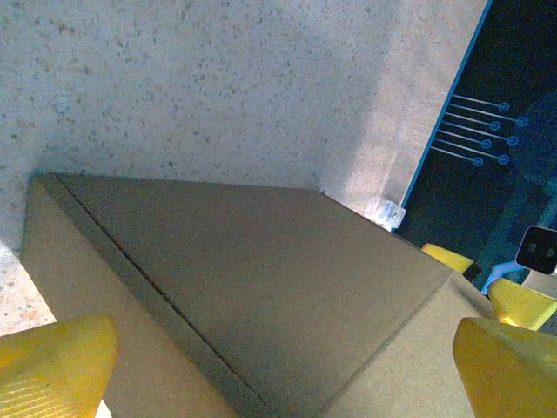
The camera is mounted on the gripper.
[request] how far away is pixel x=543, y=339 from the camera in this shot
[reply] 74 mm
[request] quick q: the box near x=261, y=261 under 88 mm from the cam?
[reply] Nope
[request] How far do you reckon pixel x=56, y=91 is from the box near x=261, y=261?
[reply] 125 mm
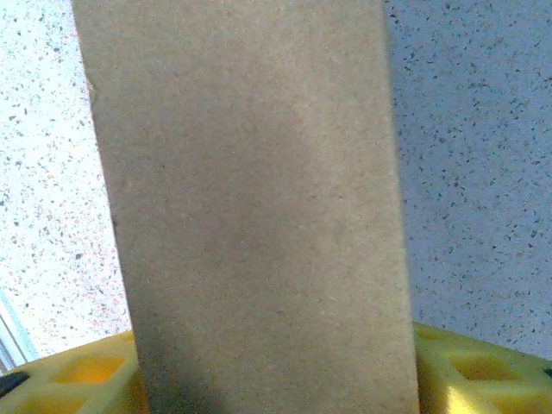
[request] how far away is the paper box near x=249, y=216 from the camera in this shot
[reply] 56 mm
[request] quick q: pixel x=266, y=124 under 40 mm from the cam?
[reply] Nope
[request] How far do you reckon the paper box near x=249, y=216 is from pixel x=174, y=61?
[reply] 27 mm
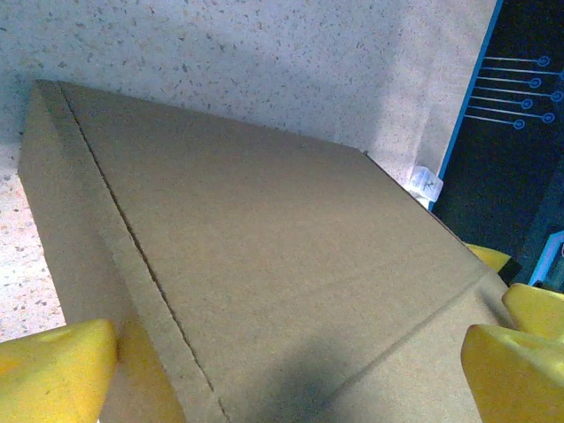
[request] how far away is the broad flat panel near x=282, y=247 from the camera in this shot
[reply] 145 mm
[request] quick q: pixel x=92, y=62 under 70 mm from the cam?
[reply] Nope
[request] How far do you reckon pixel x=92, y=62 is from the broad flat panel near x=282, y=247?
[reply] 135 mm
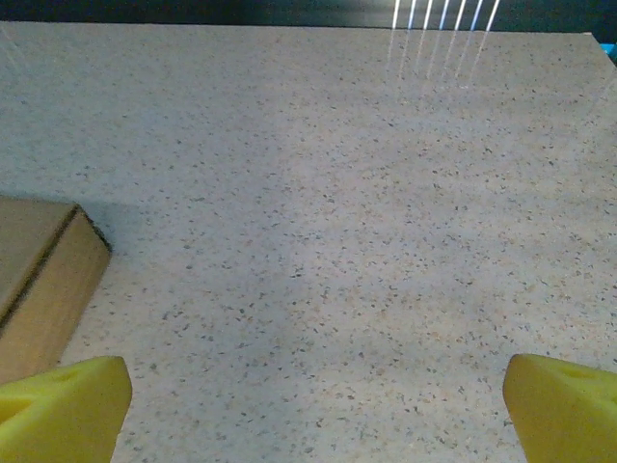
[request] how far away is the paper box near x=43, y=280 from the camera in this shot
[reply] 202 mm
[request] quick q: pixel x=583, y=325 under 94 mm from the cam?
[reply] Nope
[request] How far do you reckon the paper box near x=43, y=280 is from pixel x=415, y=51?
[reply] 407 mm
